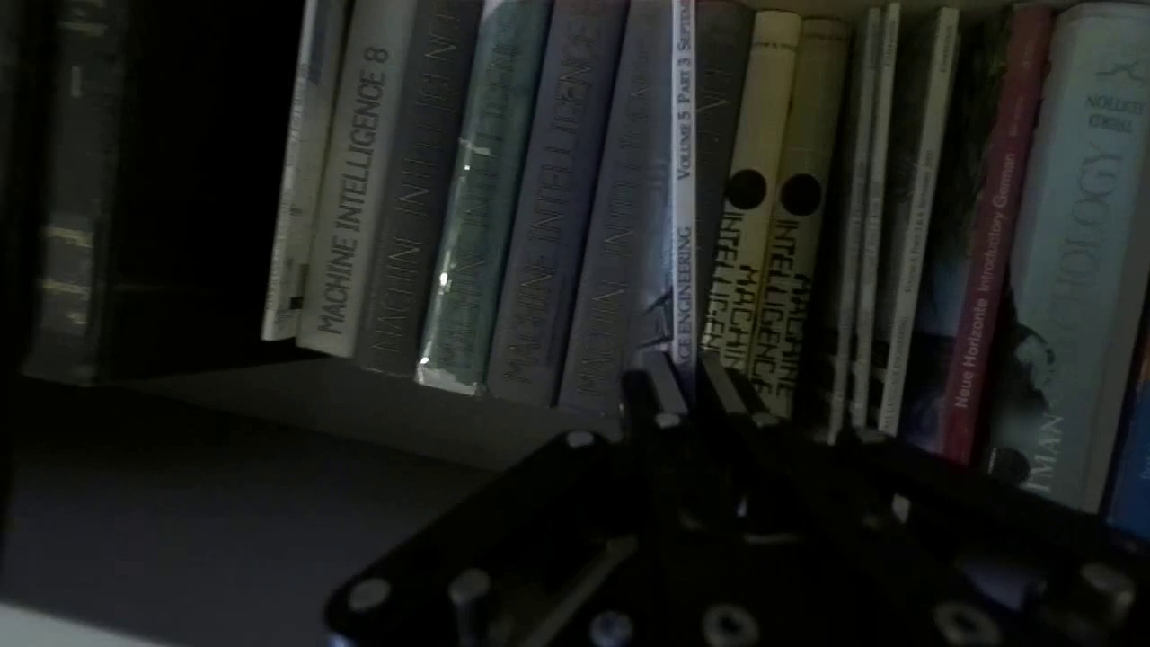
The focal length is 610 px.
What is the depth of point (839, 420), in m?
0.34
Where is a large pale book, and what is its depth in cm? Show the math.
Location: (373, 52)
Opposite edges: (325, 169), (384, 179)
Apparent size = √((384 − 325)² + (179 − 169)²) = 60 px
Real size ≈ 3.8 cm
Distance = focal length × real size / apparent size = 610 × 3.8 / 60 = 38.6 cm
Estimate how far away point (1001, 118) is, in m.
0.30
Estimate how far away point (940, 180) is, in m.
0.33
